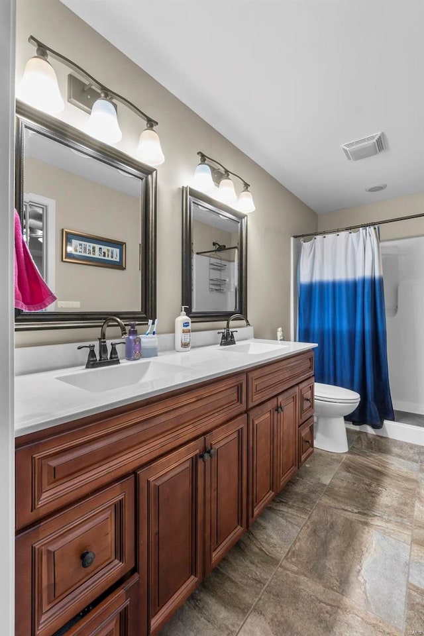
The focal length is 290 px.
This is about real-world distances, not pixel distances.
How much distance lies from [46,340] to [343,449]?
2.22m

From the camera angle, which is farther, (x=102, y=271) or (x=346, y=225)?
(x=346, y=225)

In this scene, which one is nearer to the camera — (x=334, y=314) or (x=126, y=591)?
(x=126, y=591)

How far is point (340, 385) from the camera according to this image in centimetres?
278

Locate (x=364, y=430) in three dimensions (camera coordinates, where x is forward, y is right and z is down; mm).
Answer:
(2674, 1386, 1030)

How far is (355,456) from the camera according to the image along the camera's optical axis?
2.22m

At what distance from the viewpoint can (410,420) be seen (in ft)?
8.91

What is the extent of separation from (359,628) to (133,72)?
8.29ft

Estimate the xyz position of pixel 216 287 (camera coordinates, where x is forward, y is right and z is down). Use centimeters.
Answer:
(199, 3, -21)

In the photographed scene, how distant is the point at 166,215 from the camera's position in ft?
5.40

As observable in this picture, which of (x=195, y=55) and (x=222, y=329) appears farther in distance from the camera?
(x=222, y=329)

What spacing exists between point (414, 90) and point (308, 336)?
2.02 m

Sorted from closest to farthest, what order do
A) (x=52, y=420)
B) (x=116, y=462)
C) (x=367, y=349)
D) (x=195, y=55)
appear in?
1. (x=52, y=420)
2. (x=116, y=462)
3. (x=195, y=55)
4. (x=367, y=349)

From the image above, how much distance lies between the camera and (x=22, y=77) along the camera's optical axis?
105 centimetres

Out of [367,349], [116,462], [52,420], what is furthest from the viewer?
[367,349]

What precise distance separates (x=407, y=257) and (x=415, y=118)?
4.96 ft

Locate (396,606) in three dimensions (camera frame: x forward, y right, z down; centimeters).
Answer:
(111, 70, 109)

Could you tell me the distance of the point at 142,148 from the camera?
4.66 ft

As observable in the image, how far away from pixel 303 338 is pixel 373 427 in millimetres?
1006

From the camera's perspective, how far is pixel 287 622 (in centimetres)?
105

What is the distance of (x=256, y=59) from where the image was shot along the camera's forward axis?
146 centimetres

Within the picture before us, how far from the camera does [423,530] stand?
1.48 m

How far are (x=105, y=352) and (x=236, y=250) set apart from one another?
52.0 inches
